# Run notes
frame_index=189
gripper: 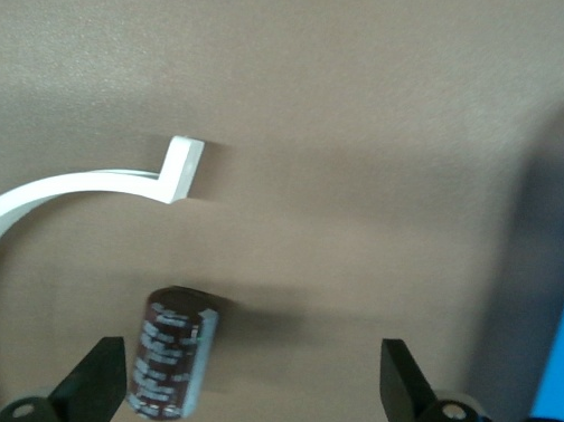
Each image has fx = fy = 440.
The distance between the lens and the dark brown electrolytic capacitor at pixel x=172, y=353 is 7 inches.
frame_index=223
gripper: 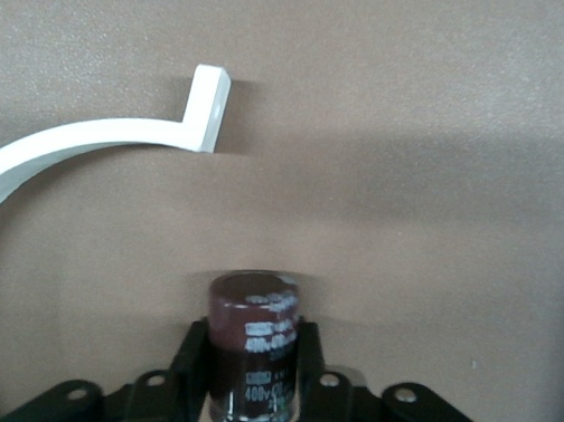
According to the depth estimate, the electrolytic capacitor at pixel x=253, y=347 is 5 inches from the camera.
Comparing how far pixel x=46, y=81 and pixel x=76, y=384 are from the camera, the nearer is pixel x=76, y=384.
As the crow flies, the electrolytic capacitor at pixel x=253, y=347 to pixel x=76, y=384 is 2 inches.
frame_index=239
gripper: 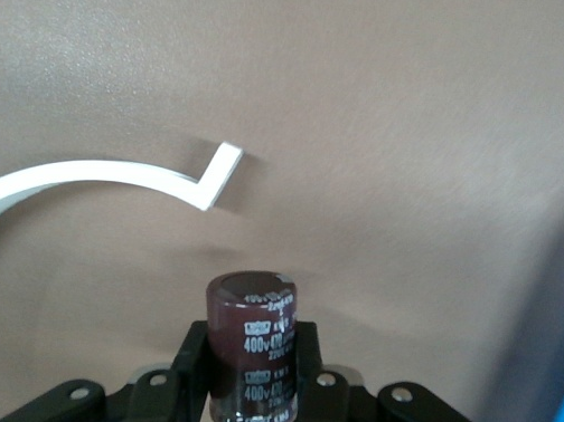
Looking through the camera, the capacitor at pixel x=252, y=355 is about 5 inches away.
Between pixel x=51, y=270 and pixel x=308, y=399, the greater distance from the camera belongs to pixel x=51, y=270.
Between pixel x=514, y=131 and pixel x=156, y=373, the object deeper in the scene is pixel x=514, y=131.
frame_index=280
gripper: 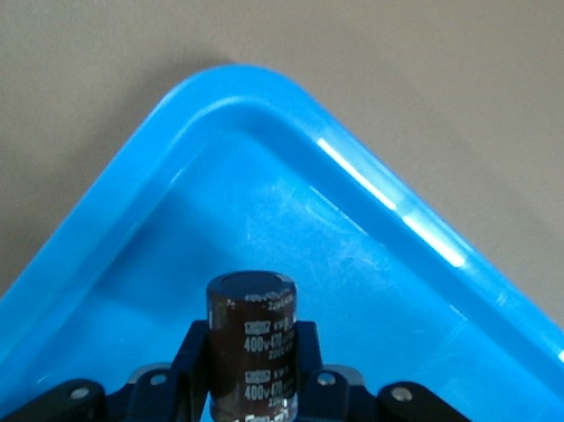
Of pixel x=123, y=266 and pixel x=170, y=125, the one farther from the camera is pixel x=123, y=266.
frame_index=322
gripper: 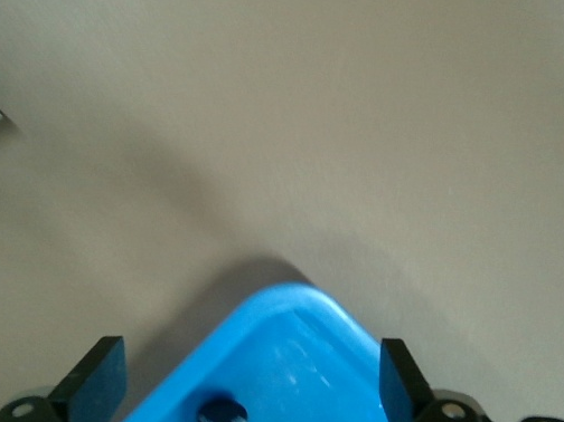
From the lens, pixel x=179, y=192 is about 9 inches away.
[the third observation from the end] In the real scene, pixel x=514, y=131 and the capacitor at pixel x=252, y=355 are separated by 6 inches, point to point.
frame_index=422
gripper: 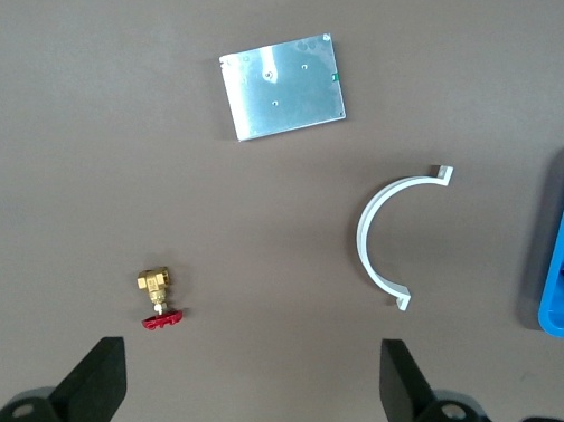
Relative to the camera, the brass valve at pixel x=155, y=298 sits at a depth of 22 inches.
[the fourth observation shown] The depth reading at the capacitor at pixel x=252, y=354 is 5 inches.
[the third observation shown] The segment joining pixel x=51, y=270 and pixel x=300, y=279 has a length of 4 inches.
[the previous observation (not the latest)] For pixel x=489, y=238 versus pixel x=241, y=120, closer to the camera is pixel x=241, y=120.
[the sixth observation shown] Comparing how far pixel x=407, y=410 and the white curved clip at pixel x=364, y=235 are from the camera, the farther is the white curved clip at pixel x=364, y=235.
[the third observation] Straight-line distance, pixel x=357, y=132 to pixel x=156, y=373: 5 inches.
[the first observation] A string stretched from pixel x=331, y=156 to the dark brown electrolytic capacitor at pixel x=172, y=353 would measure 4 inches.
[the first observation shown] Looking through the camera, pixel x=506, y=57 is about 7 inches away.
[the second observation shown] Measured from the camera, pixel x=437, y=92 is 6 inches away.
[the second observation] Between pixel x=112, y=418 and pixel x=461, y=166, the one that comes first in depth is pixel x=112, y=418.
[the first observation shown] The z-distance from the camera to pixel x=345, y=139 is 7 inches.
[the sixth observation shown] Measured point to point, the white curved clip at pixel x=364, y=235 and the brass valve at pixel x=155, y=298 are 11 inches apart.
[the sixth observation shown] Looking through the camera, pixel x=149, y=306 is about 23 inches away.
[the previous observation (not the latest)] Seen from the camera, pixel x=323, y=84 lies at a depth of 10 inches.
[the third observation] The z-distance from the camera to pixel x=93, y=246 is 7 inches.
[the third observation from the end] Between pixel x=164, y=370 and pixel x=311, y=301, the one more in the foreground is pixel x=164, y=370.
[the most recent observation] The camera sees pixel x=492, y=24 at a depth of 21 inches.
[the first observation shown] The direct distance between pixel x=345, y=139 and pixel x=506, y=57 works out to 3 inches.
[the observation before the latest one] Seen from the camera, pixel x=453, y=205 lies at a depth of 11 inches.
